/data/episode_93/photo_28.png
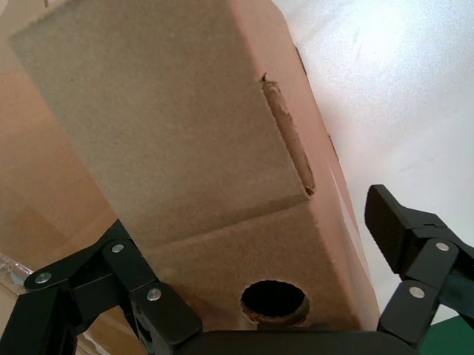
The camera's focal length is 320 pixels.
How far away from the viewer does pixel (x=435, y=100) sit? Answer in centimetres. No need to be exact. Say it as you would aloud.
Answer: twenty-six centimetres
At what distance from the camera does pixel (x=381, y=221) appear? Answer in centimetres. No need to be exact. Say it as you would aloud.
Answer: fourteen centimetres
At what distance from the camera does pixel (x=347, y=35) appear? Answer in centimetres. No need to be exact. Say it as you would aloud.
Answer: twenty-four centimetres
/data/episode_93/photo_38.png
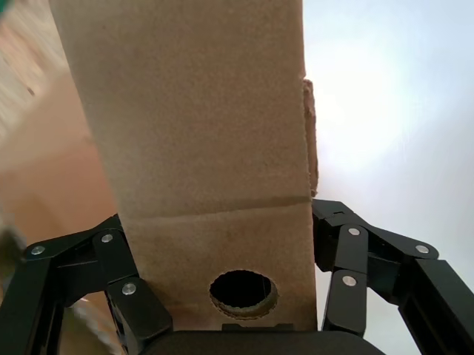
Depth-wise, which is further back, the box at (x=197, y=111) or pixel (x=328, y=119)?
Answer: pixel (x=328, y=119)
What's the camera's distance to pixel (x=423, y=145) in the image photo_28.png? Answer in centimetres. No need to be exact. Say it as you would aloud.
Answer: twenty-eight centimetres
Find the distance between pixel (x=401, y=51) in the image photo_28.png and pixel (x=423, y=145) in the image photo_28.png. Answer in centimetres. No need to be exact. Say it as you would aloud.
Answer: nine centimetres
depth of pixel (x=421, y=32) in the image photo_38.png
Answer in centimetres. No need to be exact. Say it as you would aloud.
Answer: twenty-nine centimetres
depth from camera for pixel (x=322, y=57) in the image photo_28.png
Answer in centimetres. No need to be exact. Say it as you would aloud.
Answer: twenty-five centimetres
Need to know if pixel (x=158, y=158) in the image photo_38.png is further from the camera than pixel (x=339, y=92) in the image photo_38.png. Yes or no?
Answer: no
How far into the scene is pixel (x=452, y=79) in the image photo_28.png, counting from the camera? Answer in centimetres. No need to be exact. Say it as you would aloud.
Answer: twenty-five centimetres
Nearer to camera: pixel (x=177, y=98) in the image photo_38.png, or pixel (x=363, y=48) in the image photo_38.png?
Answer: pixel (x=177, y=98) in the image photo_38.png
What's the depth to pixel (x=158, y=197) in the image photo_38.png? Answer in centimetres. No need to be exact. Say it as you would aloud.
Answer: nine centimetres
